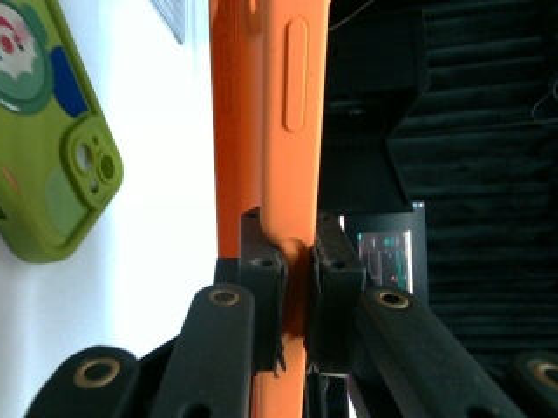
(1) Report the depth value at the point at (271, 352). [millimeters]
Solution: 77 millimeters
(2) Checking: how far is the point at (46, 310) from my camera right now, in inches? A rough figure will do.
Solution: 6 inches
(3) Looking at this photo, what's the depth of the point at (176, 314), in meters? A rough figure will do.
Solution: 0.29 meters
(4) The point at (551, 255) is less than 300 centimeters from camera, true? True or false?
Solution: true
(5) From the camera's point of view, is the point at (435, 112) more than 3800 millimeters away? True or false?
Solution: false
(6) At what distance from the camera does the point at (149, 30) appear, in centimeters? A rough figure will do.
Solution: 27 centimeters
